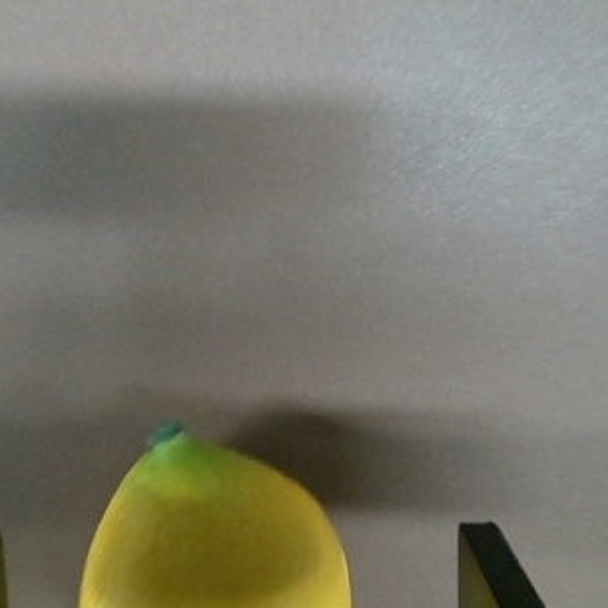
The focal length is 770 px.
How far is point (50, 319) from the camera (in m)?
0.202
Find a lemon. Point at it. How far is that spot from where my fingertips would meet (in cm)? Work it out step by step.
Where the fingertips would meet: pixel (233, 535), depth: about 16.4 cm
Lemon: pixel (214, 591), depth: about 15.1 cm
Ahead = object depth - fingertip depth = 15.1 - 16.4 = -1.3 cm
Right of the fingertips: about -0.3 cm
Down from the fingertips: about 0.6 cm
Straight-line distance = sqrt(ahead^2 + right^2 + down^2) = sqrt((-1.3)^2 + (-0.3)^2 + 0.6^2) = 1.5 cm
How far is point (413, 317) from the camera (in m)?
0.199
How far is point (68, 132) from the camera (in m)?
0.194
